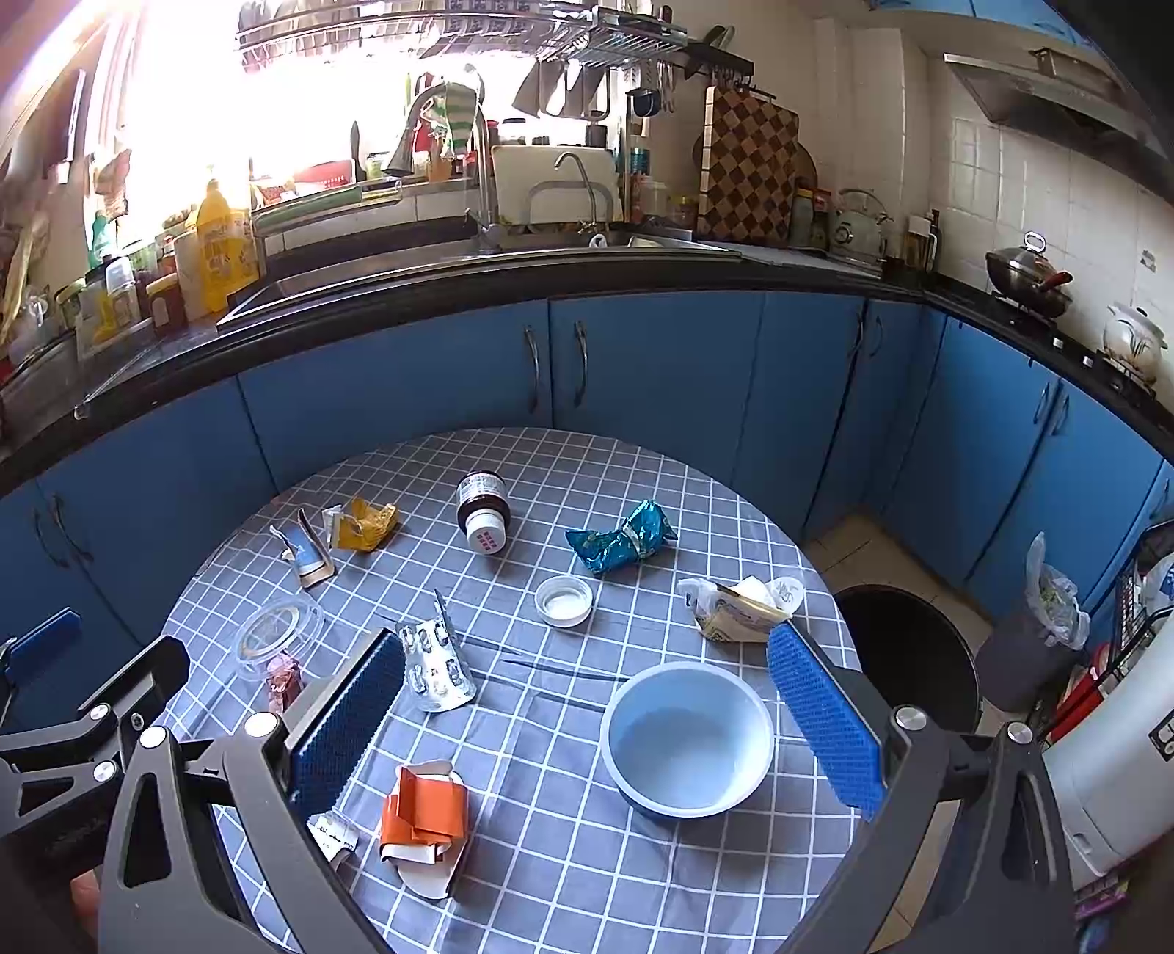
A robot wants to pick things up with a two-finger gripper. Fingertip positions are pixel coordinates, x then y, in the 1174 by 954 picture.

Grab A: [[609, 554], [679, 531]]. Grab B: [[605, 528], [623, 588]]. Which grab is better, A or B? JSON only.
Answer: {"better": "B", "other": "finger_hits_object"}

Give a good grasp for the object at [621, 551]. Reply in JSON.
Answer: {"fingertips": [[608, 525], [636, 583]]}

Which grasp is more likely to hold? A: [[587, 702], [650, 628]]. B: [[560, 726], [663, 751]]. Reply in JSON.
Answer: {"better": "B", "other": "slips"}

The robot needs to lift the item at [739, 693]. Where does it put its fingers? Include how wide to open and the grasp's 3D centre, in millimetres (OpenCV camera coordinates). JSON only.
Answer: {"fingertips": [[667, 749], [719, 663]], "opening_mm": 67, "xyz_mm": [63, 118, 235]}

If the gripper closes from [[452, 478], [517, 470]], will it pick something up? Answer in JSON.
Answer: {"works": false, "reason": "misses"}

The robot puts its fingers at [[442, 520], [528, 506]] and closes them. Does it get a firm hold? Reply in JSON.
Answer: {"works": true}

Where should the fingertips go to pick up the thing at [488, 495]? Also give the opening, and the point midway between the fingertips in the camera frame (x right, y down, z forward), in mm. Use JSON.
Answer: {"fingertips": [[448, 527], [522, 517]], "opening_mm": 63, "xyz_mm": [-84, 20, 372]}

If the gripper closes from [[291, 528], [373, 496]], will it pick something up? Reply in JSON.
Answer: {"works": false, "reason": "slips"}

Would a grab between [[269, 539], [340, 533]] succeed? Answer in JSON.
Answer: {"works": false, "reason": "finger_hits_object"}

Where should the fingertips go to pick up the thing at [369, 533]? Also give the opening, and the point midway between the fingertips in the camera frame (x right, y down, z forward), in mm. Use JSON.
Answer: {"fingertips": [[324, 539], [406, 512]], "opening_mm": 80, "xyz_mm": [-196, 24, 367]}

